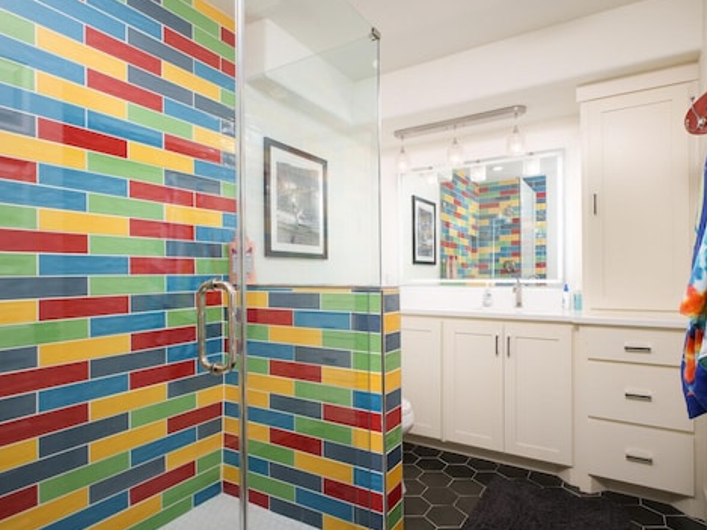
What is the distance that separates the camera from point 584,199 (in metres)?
2.24

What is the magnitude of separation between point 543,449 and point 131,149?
8.04ft

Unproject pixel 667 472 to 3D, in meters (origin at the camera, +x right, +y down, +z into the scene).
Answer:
(1.47, 0.97, 1.84)

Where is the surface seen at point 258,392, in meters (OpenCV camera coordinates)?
(-0.39, 0.53, 1.72)

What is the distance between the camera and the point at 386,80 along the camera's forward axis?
277 centimetres

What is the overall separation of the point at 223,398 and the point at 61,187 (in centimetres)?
111

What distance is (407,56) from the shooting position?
8.41 feet

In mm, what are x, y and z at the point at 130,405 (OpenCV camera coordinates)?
(-884, 564, 1667)

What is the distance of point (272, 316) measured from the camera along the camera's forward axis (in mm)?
1714

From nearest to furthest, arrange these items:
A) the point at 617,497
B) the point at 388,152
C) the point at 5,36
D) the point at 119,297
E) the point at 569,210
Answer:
the point at 5,36 → the point at 119,297 → the point at 617,497 → the point at 569,210 → the point at 388,152

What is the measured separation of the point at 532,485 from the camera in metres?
2.09

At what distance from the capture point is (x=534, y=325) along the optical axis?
222cm

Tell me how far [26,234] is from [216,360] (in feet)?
2.82

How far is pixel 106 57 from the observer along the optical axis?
5.42 ft

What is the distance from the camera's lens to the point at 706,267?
108 cm

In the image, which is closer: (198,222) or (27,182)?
(27,182)

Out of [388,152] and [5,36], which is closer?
[5,36]

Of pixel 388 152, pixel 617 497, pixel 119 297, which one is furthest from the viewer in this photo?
pixel 388 152

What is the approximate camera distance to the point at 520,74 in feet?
7.52

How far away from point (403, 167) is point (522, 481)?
2.11 m

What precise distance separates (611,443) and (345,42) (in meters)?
2.32

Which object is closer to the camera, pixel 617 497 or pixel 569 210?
pixel 617 497

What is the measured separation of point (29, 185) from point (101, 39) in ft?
2.14
